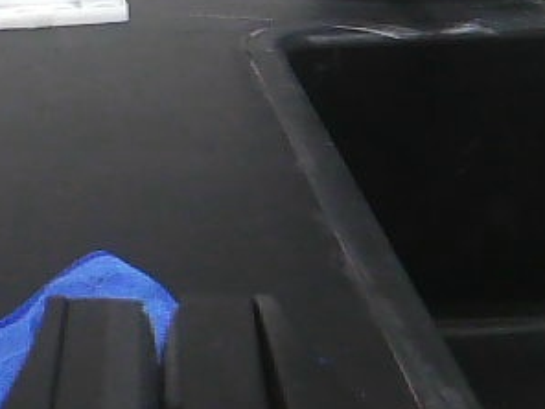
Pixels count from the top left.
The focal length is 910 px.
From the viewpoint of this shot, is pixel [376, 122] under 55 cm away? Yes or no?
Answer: No.
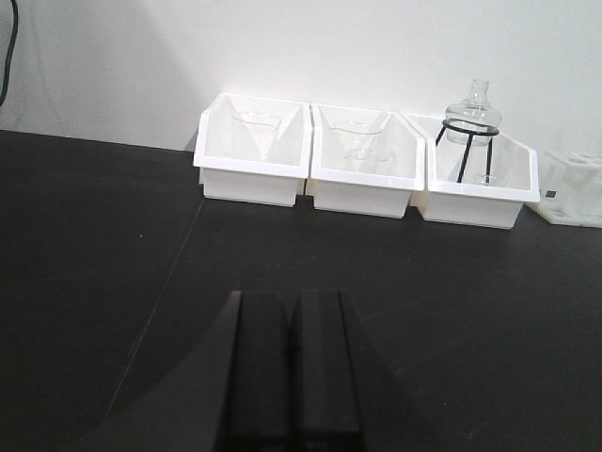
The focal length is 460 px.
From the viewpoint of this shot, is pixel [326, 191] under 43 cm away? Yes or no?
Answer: No.
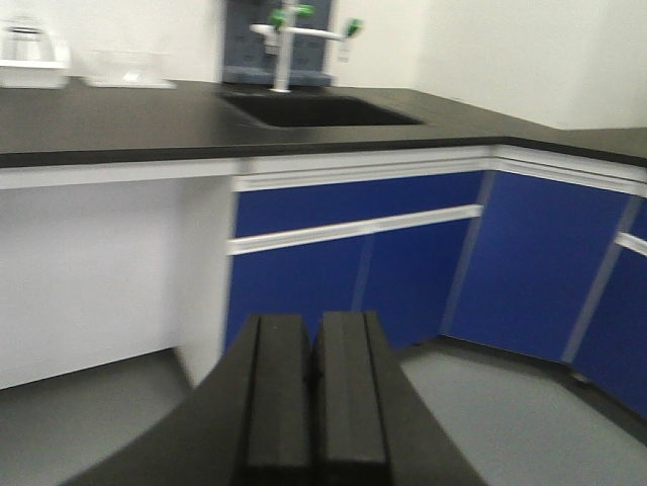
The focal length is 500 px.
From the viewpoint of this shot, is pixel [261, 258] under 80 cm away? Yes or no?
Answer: No.
